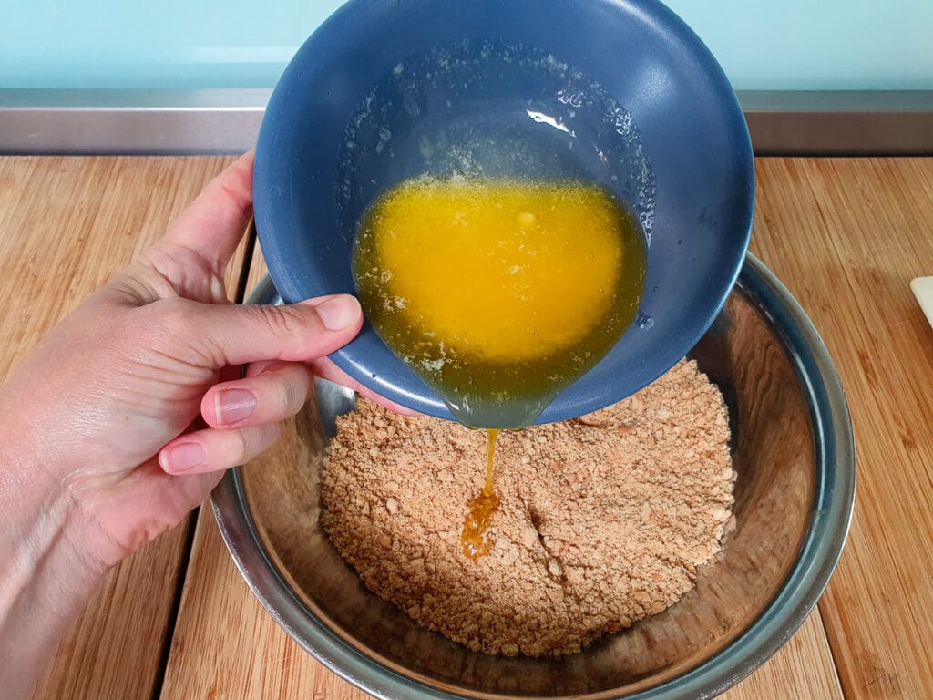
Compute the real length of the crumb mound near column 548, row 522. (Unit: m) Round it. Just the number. 0.15
